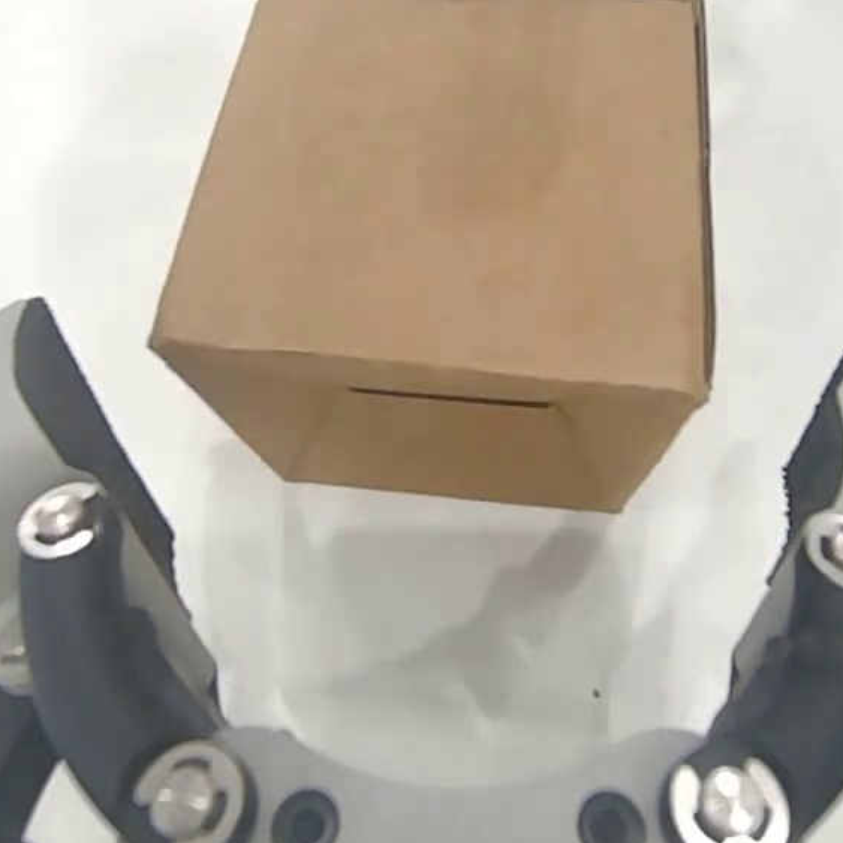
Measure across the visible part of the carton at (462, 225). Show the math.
Physical size ~ 8.1 cm
Endpoints: (179, 235), (711, 217)
Apparent size = sqrt((711 - 179)**2 + (235 - 217)**2) = 532 px
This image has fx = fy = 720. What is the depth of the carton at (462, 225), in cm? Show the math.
Distance from the camera = focal length * physical size / apparent size = 720 * 8.1 / 532 = 11.0 cm
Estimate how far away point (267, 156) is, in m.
0.115
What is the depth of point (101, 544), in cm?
7.4
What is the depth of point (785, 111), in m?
0.224
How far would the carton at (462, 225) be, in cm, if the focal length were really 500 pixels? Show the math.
Distance from the camera = focal length * physical size / apparent size = 500 * 8.1 / 532 = 7.6 cm
